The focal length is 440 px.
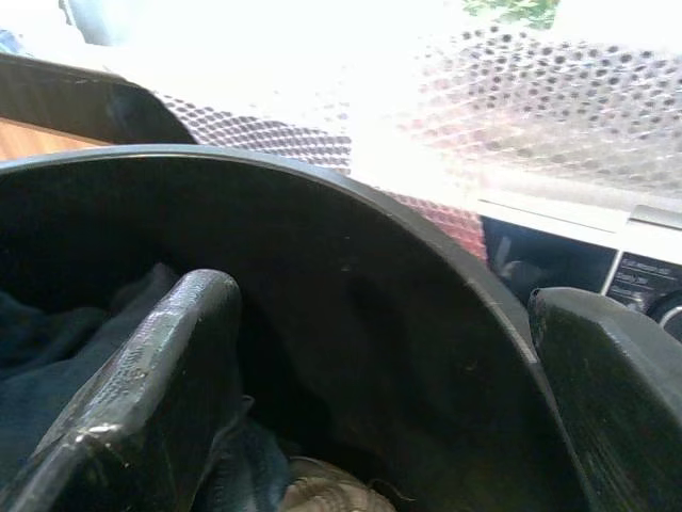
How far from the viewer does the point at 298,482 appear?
22.7 cm

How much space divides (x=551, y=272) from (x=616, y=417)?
0.26 metres

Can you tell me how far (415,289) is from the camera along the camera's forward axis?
0.18 meters

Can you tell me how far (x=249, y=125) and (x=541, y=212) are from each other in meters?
0.18

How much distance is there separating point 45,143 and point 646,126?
0.69m

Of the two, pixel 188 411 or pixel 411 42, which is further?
pixel 411 42

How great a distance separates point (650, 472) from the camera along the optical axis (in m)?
0.06

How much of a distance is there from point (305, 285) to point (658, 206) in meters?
0.19

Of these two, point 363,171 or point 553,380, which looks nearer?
point 553,380

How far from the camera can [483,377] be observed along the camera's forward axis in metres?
0.16

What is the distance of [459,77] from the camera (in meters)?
0.22

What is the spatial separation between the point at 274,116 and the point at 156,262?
0.11 m

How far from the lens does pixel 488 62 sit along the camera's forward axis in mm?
213

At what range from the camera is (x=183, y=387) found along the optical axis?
0.216ft

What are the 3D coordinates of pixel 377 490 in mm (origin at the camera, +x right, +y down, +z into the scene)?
(17, 128, 234)

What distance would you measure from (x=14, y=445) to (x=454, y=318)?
0.15m

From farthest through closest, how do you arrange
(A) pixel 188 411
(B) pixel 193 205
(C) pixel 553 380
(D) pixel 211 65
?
(D) pixel 211 65 → (B) pixel 193 205 → (C) pixel 553 380 → (A) pixel 188 411

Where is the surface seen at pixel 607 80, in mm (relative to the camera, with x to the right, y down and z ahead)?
(122, -82, 201)

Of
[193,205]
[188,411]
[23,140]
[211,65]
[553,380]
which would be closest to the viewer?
[188,411]

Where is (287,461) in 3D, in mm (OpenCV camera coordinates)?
(-33, 114, 239)

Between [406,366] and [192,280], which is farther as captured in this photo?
[406,366]

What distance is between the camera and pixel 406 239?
17.4 cm

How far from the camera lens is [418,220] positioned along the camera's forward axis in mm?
174
